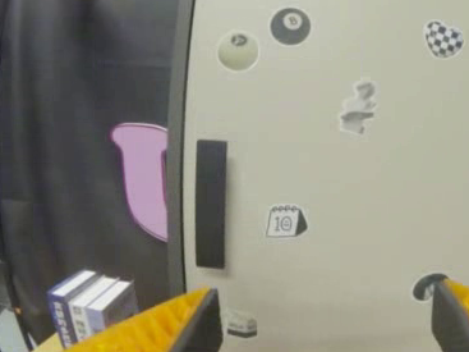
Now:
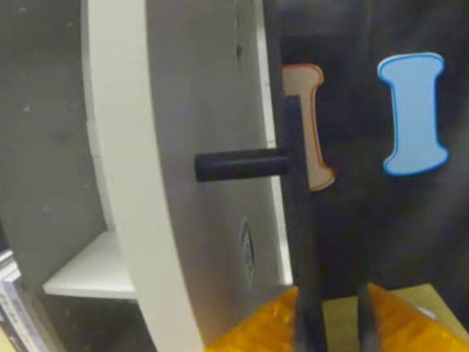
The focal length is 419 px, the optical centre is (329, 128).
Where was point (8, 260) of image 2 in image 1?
[88, 283]
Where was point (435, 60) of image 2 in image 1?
out of view
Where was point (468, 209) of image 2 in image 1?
out of view
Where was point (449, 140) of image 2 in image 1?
out of view
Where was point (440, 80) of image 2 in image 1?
out of view
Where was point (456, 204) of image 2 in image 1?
out of view
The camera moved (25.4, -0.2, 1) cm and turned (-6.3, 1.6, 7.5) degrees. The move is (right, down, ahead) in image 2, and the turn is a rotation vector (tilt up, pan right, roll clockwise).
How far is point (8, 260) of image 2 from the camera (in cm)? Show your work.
Same point in image 1: (88, 283)
Lens distortion: too large to triangulate
Estimated depth: about 64.6 cm
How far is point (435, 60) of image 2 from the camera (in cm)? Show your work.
Same point in image 1: out of view, so can't triangulate
Estimated depth: about 92.1 cm
